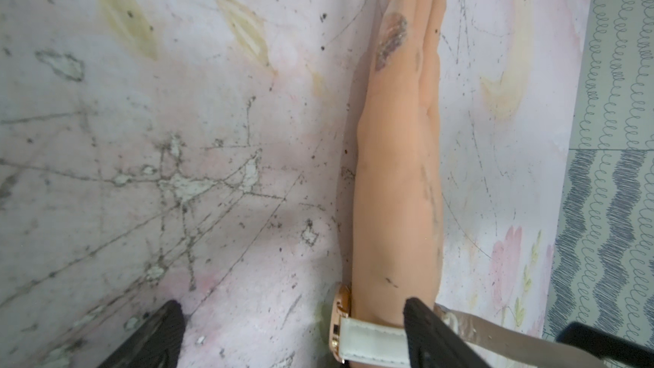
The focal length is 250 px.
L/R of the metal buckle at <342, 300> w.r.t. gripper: right
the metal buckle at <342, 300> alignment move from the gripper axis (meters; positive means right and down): [0.03, 0.03]
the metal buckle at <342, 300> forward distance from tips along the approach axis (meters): 0.03
